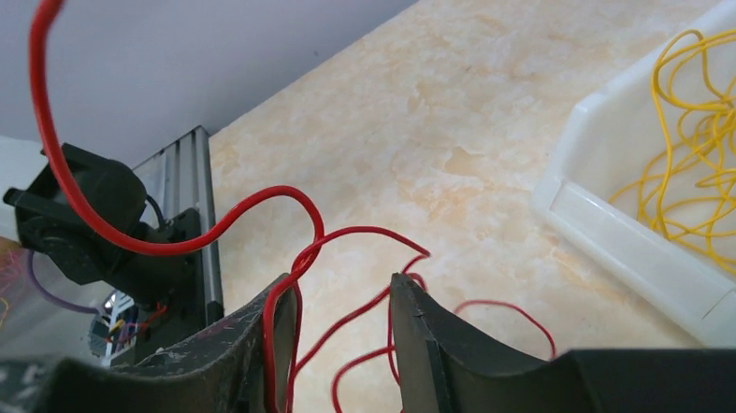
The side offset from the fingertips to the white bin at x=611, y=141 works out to 5.9 in right.
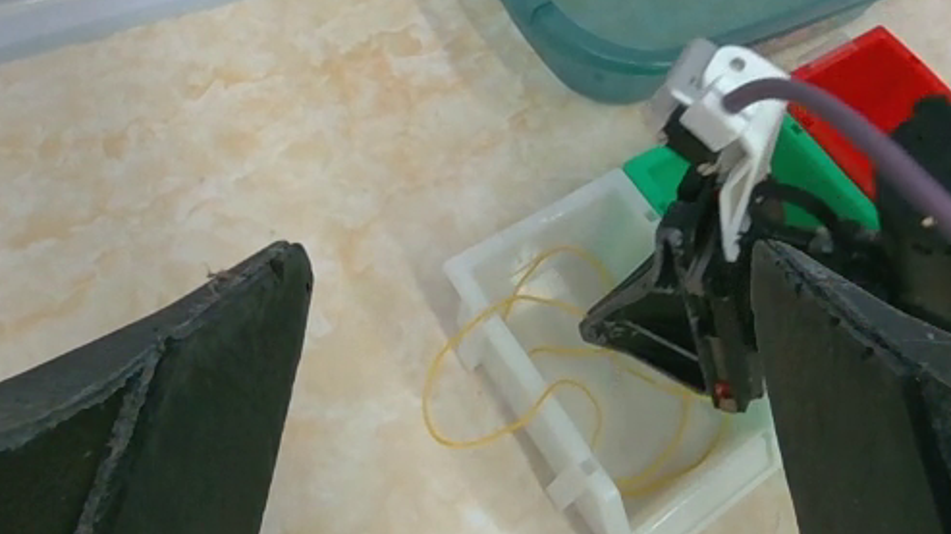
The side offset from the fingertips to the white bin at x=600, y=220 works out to 1.7 in right.
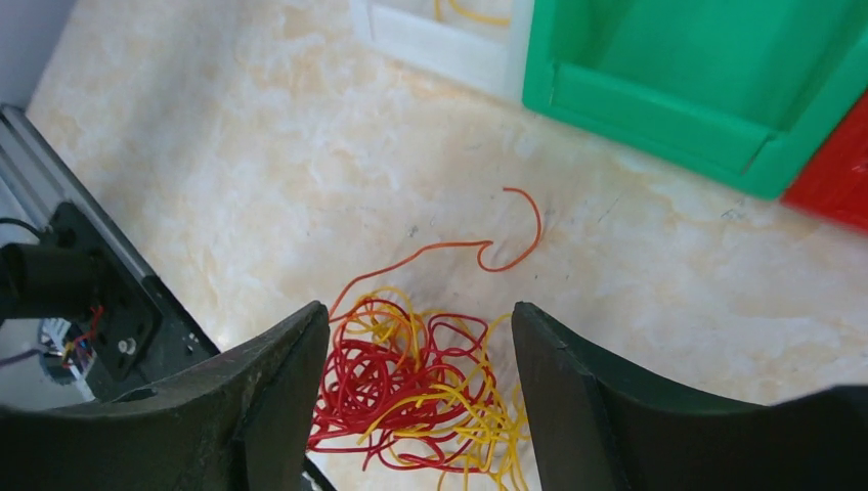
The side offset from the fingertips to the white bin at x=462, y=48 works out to 0.8 in right.
